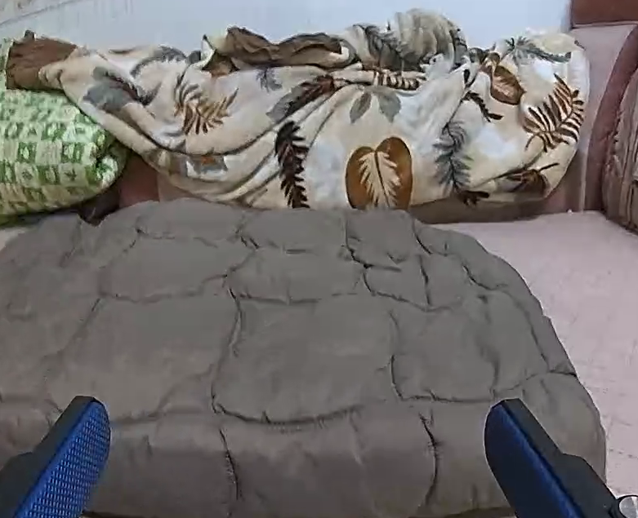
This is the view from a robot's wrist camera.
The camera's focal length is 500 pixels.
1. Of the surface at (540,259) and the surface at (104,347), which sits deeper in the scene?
the surface at (540,259)
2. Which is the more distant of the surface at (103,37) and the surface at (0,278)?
the surface at (103,37)
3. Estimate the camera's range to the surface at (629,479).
about 25.5cm
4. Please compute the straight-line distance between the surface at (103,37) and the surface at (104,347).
about 101.8cm
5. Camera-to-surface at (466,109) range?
about 79.4cm
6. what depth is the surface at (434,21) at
about 88.4cm
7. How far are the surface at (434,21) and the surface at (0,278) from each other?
about 85.9cm
